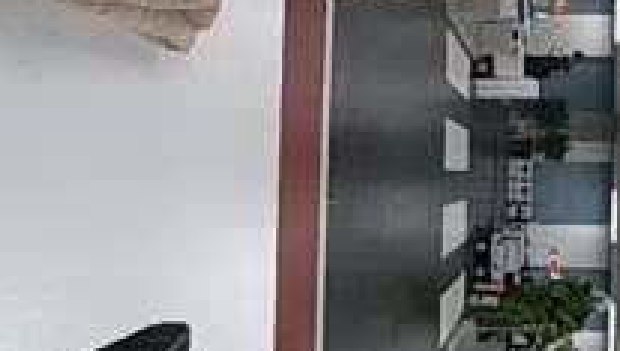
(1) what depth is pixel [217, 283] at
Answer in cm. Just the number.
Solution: 54.4
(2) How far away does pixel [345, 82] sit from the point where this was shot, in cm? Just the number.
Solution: 356.9
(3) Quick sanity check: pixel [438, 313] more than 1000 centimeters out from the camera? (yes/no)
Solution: no
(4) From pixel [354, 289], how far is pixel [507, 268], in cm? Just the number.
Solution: 586.4
